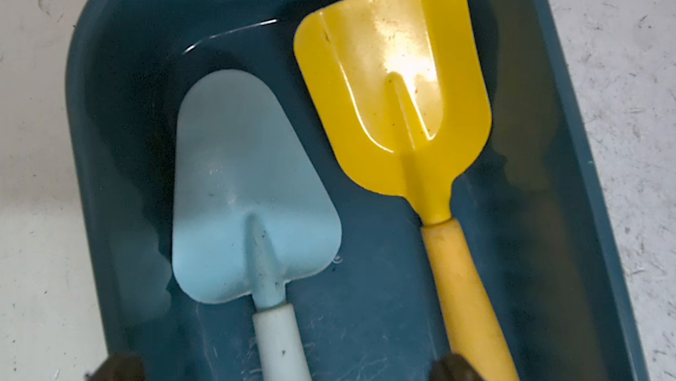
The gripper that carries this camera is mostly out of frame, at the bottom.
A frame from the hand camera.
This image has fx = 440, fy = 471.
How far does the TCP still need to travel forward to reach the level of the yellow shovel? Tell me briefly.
Roughly 11.4 centimetres.
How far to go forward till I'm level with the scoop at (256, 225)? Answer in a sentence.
I'd say 8.7 centimetres.
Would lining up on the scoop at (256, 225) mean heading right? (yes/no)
No
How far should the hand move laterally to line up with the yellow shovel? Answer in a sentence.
I'd say 4.2 centimetres to the right.
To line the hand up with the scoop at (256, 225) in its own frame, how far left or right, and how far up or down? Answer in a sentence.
Go 1.3 centimetres to the left and 3.1 centimetres down.
